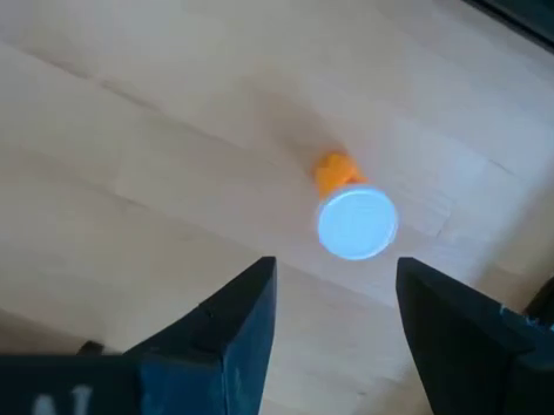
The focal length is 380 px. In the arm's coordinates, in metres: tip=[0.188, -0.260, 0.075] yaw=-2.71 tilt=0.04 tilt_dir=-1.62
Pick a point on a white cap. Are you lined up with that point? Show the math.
White cap: pixel (353, 219)
Going straight down, the gripper lands at: (327, 238)
Error right in the picture ≈ 0.010 m
Error up in the picture ≈ 0.007 m
Picture right, in the arm's axes = (cos(yaw), sin(yaw)) = (cos(-2.71), sin(-2.71)) = (-0.908, -0.418)
Picture up, in the arm's axes = (-sin(yaw), cos(yaw)) = (0.418, -0.908)
Move = error right × picture right + error up × picture up = 0.010 × (-0.908, -0.418) + 0.007 × (0.418, -0.908) = (-0.006, -0.011) m
Target = tip + move = (0.188, -0.260) + (-0.006, -0.011) = (0.182, -0.271) m
Length of the move = √((-0.006)² + (-0.011)²) = 0.013 m
Lined up (within 0.02 m)? 0.013 < 0.02, so yes
